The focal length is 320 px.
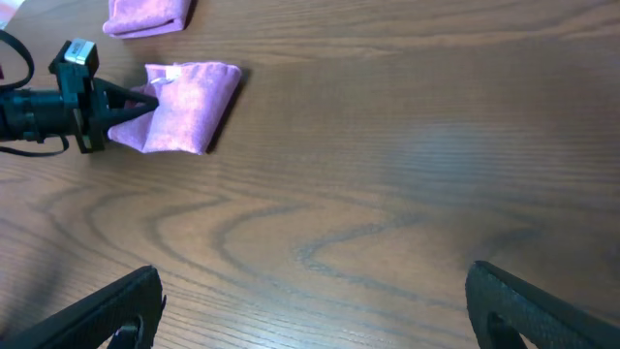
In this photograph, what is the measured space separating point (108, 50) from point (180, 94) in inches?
11.24

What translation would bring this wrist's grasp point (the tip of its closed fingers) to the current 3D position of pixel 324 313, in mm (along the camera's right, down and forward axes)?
(14, 81, 163)

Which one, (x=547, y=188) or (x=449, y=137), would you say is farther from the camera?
(x=449, y=137)

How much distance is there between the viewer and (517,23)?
30.2 cm

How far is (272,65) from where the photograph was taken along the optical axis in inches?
15.49

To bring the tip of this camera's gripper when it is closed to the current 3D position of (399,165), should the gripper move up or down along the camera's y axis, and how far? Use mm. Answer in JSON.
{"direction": "up", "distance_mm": 42}

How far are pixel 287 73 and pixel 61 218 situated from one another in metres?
0.355

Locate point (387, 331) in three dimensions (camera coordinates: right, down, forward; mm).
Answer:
(61, 120, 237)

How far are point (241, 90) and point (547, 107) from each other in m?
0.318

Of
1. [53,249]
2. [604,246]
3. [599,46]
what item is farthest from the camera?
[53,249]

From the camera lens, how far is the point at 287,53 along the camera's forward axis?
1.290ft

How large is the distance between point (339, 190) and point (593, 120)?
8.30 inches

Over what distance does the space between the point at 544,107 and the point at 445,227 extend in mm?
135

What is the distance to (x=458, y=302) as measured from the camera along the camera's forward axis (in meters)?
0.229

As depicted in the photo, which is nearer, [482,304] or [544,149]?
[482,304]

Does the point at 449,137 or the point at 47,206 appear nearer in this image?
the point at 449,137

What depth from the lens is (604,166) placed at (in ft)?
0.763

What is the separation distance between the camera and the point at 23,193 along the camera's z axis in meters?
0.465

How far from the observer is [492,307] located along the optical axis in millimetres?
77

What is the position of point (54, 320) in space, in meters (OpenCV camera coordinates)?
(-0.053, 0.031, 0.065)

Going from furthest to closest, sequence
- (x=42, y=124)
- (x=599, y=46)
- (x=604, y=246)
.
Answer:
1. (x=42, y=124)
2. (x=599, y=46)
3. (x=604, y=246)

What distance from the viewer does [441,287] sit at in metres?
0.237

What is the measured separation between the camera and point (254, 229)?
31.1 cm

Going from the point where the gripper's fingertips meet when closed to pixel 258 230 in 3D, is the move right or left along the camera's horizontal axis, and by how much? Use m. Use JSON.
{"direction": "left", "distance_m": 0.048}

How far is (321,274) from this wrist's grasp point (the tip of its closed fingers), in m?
0.184

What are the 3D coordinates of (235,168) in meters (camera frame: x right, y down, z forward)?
(-0.079, -0.005, 0.349)

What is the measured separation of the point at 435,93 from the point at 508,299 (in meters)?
0.265
